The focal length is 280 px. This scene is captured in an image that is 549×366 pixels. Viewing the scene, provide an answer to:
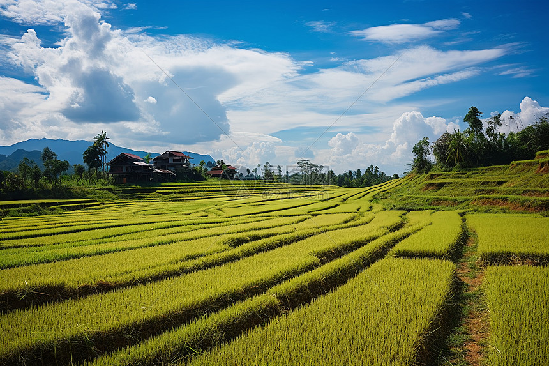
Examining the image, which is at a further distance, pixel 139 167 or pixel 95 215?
pixel 139 167

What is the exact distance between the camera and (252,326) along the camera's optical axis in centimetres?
477

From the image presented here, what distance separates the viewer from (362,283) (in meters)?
6.27

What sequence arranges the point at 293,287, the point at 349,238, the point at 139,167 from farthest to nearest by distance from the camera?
the point at 139,167, the point at 349,238, the point at 293,287

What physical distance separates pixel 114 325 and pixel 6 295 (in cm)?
302

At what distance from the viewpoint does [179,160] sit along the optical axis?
47.2 meters

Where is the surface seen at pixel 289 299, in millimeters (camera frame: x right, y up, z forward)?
(308, -2397, 5711)

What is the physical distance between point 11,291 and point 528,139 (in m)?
43.2

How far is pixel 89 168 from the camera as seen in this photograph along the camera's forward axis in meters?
42.7

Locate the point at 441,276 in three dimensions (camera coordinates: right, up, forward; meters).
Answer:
(3.94, -2.20, 6.57)

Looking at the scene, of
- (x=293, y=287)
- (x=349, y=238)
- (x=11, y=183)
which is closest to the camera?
(x=293, y=287)

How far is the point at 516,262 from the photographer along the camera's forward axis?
7.93 m

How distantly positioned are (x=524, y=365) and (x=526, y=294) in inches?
109

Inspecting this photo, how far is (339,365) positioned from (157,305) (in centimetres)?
321

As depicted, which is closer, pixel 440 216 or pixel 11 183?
pixel 440 216

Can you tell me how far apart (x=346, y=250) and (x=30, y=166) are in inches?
1604

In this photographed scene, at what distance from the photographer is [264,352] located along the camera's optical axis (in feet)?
12.0

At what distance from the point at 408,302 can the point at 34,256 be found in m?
9.88

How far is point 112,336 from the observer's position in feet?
13.8

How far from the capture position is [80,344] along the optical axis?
4012mm

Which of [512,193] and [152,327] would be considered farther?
[512,193]

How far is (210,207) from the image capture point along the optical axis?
23.4 meters

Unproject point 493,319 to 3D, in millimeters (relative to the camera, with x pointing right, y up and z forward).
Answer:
(3649, -2269, 4645)
